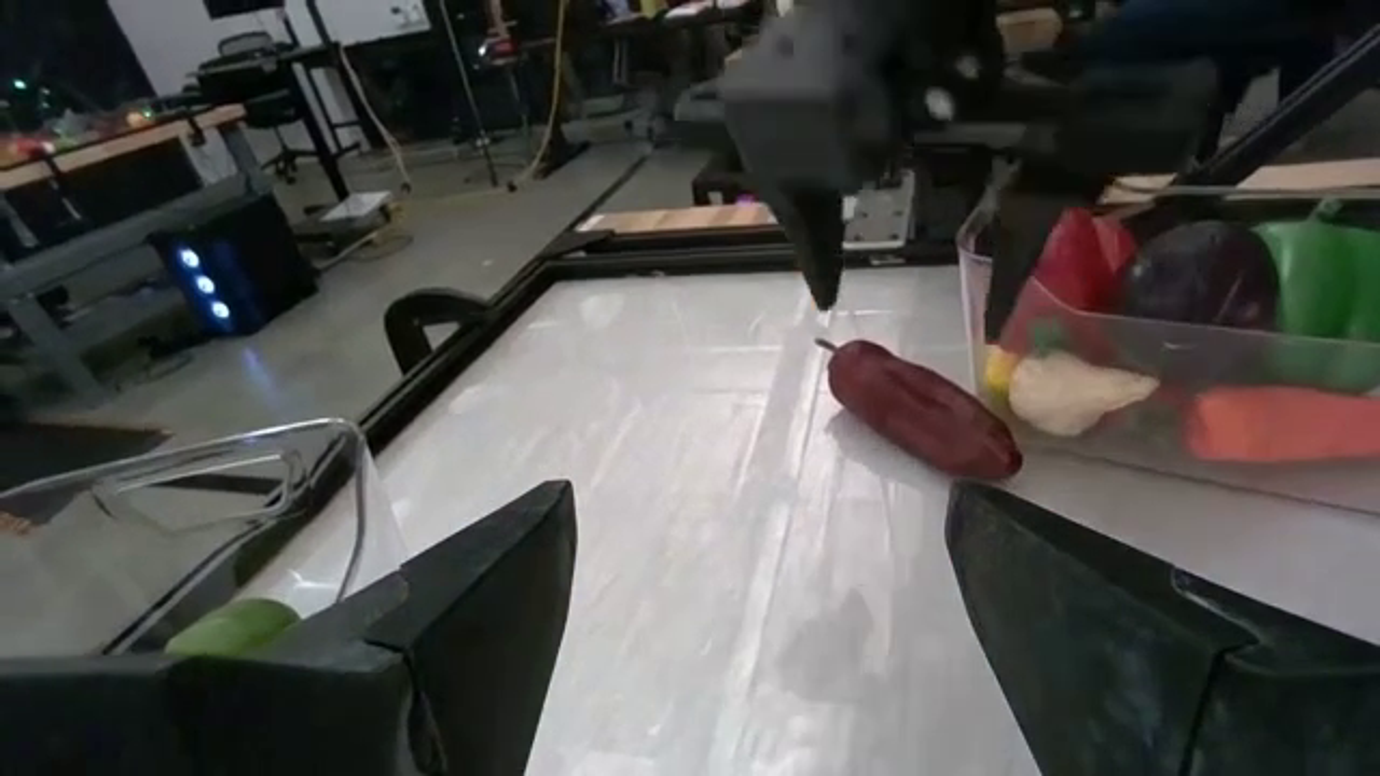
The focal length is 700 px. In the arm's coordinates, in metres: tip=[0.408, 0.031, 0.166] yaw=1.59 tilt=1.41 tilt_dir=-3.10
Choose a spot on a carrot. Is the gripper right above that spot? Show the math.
Carrot: at (1262, 423)
Where the gripper would land: below the picture
Error right in the picture ~ 0.209 m
Error up in the picture ~ 0.158 m
Picture right, in the arm's axes = (cos(yaw), sin(yaw)) = (cos(1.59), sin(1.59)) = (-0.019, 1.000)
Picture up, in the arm's axes = (-sin(yaw), cos(yaw)) = (-1.000, -0.019)
Move = error right * picture right + error up * picture up = 0.209 * (-0.019, 1.000) + 0.158 * (-1.000, -0.019) = (-0.162, 0.206) m
Target = tip + move = (0.408, 0.031) + (-0.162, 0.206) = (0.246, 0.237) m
Length of the move = sqrt((-0.162)**2 + 0.206**2) = 0.262 m
Lined up (within 0.02 m)? 0.262 >= 0.02, so no
